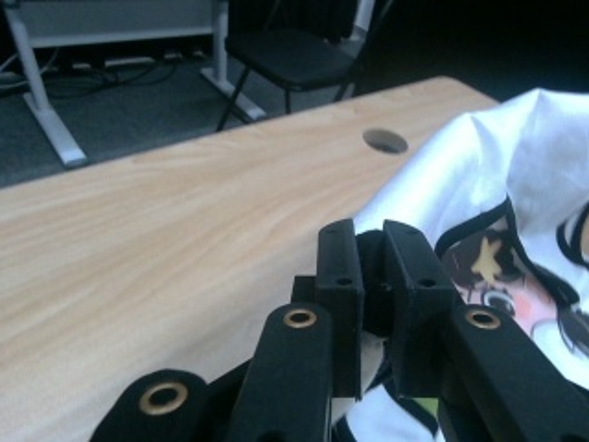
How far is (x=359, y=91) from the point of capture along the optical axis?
134.3 cm

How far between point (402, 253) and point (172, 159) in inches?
11.61

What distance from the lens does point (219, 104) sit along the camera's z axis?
1885 mm

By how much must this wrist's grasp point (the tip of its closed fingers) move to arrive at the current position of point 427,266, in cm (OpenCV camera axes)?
(0.9, 0.2, -3.1)

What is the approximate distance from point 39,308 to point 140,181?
0.397ft

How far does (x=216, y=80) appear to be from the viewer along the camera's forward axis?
1.968 m

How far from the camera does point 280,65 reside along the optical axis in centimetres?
119.7

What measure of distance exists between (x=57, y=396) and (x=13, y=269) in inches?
3.57

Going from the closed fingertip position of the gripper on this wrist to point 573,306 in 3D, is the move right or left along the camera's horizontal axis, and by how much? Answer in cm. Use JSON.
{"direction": "right", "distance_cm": 18.3}

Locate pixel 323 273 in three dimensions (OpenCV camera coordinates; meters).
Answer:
(0.006, 0.011, 0.082)

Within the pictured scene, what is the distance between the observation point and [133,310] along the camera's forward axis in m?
0.238

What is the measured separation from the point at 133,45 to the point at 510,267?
2186mm

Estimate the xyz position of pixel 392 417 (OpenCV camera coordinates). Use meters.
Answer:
(0.050, 0.099, 0.198)

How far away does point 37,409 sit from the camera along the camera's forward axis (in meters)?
0.194

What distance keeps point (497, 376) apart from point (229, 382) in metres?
0.042

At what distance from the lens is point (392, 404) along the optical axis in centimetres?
20.3

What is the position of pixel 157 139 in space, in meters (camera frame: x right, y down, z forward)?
(-0.530, -0.320, 1.604)

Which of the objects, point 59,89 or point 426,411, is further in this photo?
point 59,89

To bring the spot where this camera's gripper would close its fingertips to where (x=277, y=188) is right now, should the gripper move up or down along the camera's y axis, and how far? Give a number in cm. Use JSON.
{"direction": "up", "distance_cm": 3.5}

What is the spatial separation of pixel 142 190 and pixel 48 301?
106 mm

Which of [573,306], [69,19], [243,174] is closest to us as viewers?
[573,306]

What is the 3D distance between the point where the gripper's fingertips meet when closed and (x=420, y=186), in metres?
0.054

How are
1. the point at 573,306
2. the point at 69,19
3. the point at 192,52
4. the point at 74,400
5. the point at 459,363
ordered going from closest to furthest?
the point at 459,363 → the point at 74,400 → the point at 573,306 → the point at 69,19 → the point at 192,52

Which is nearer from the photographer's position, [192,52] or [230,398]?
[230,398]

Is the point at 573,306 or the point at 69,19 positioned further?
the point at 69,19

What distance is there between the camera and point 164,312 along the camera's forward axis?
24.0 cm

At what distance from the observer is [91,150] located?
1.496m
